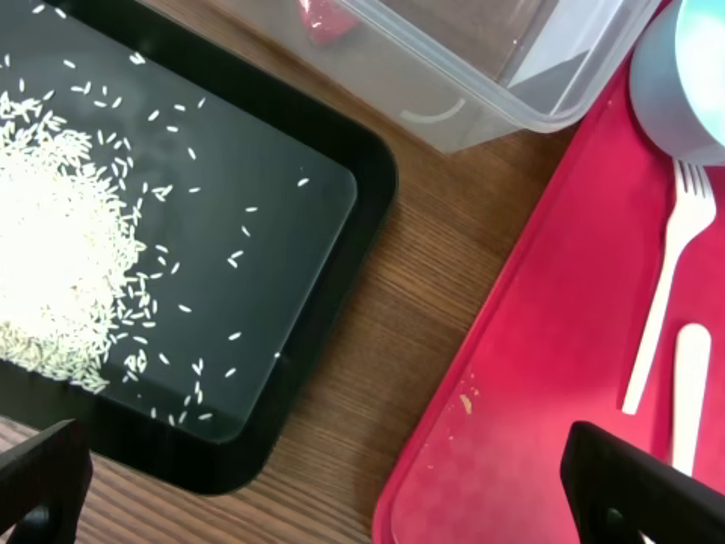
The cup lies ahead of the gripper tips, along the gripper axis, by 10.5in.
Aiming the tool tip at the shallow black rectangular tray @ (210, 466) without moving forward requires 2.3in left and 4.7in down.
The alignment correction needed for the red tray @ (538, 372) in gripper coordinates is 4.9in right and 4.3in down.
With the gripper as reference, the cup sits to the right.
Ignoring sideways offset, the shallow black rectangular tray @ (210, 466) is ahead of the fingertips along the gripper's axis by 4.1in.
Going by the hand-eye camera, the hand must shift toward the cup up.
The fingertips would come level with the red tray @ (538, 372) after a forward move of 6.5in.
